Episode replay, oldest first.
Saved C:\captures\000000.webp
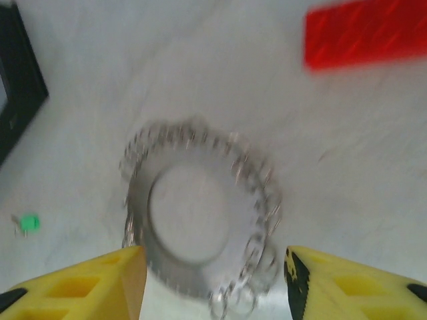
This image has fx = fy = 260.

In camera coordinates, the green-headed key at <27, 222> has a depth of 37 cm.
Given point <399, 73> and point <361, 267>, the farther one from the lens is point <399, 73>.
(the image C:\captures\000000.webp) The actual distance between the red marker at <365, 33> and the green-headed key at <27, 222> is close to 44 cm.
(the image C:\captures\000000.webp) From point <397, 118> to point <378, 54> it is 4 cm.
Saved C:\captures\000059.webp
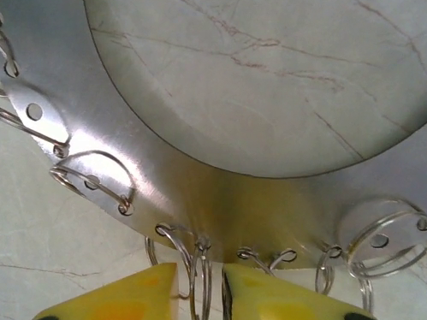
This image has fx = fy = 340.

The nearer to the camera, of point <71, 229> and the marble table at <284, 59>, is the marble table at <284, 59>.
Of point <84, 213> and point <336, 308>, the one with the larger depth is point <84, 213>.
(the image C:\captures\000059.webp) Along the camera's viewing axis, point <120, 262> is 11 cm out.
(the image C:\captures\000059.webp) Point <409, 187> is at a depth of 8 cm.
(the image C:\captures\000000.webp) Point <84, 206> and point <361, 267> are 30 cm apart.
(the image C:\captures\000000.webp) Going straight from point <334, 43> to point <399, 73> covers 4 cm.
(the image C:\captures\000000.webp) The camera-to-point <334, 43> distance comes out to 14 cm.
